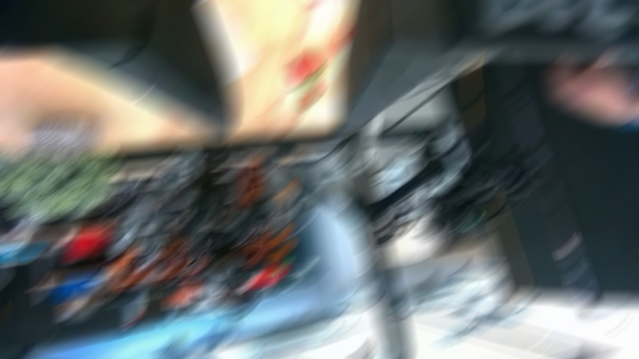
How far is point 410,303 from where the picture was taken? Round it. Close to 4.7 m.
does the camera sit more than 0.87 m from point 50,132 Nope
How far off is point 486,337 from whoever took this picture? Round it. It's about 3.4 m away.
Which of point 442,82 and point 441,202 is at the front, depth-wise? Point 441,202, by the look of it.
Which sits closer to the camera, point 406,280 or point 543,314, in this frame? The nearer one is point 543,314.
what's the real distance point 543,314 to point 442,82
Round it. They're about 2.6 m apart.
